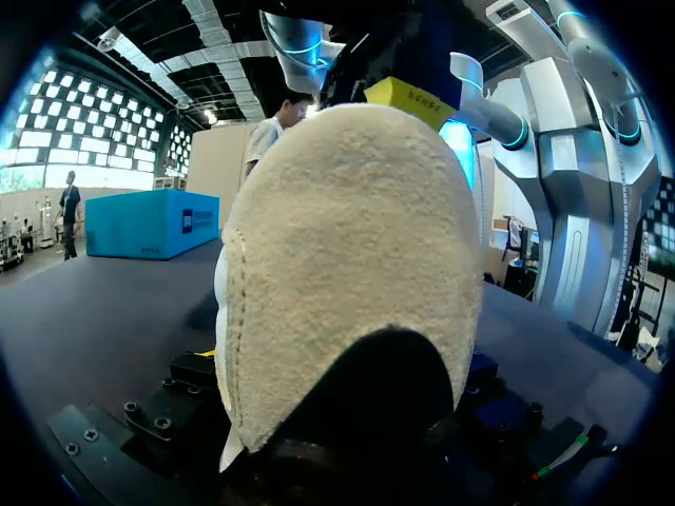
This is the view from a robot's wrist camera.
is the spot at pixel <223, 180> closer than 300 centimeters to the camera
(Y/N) Y
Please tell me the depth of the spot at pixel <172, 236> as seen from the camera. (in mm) That's 366 millimeters.
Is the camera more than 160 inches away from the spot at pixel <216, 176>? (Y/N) N
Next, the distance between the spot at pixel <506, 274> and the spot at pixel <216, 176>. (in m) My estimate is 3.515 meters.
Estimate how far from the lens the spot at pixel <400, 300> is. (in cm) Approximately 4.3 centimeters.
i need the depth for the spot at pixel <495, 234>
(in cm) Close to 246.1 centimeters.
